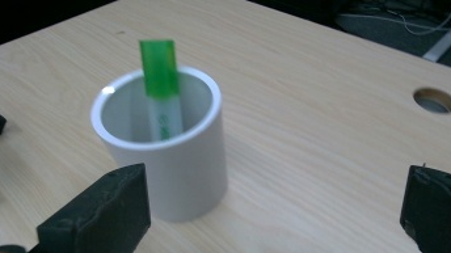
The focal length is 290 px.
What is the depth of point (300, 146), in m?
0.29
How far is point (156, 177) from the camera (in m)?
0.19
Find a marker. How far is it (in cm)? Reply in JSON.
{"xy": [159, 92], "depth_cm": 21.0}
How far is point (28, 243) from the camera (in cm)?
22.9
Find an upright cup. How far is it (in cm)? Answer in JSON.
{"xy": [180, 171], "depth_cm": 18.6}
